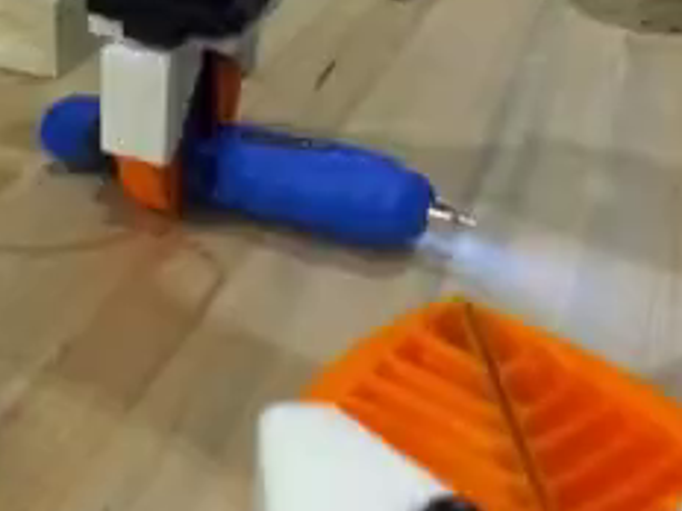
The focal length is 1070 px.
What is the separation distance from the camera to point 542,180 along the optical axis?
1.990ft

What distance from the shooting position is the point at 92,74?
0.666 m

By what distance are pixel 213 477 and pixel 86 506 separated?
47mm

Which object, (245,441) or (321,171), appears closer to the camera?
(245,441)

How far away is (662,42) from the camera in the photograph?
31.68 inches

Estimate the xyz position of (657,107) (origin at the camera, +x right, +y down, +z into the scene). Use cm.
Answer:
(19.7, -9.4, 70.7)

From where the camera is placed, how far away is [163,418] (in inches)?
16.08

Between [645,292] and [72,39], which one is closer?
[645,292]

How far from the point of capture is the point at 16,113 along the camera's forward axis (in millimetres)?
608

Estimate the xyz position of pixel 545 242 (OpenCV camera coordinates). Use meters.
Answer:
(0.100, -0.007, 0.552)

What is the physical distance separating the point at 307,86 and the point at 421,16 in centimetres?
16.6

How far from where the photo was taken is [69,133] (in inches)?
21.30

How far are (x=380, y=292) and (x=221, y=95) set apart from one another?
0.400ft

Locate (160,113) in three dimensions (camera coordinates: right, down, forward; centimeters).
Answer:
(-8.2, -6.5, 48.0)

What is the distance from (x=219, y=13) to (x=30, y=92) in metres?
0.222

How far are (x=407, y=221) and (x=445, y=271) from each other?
36 millimetres

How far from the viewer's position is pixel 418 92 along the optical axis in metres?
0.693

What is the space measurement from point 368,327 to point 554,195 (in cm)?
16.8

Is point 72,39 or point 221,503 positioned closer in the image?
point 221,503

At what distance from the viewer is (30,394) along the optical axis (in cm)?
41.0

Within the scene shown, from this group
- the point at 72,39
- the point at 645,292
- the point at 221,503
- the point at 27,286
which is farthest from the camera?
the point at 72,39

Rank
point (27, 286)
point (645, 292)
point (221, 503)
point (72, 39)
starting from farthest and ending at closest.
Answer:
point (72, 39) > point (645, 292) > point (27, 286) > point (221, 503)

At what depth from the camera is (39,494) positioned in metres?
0.368
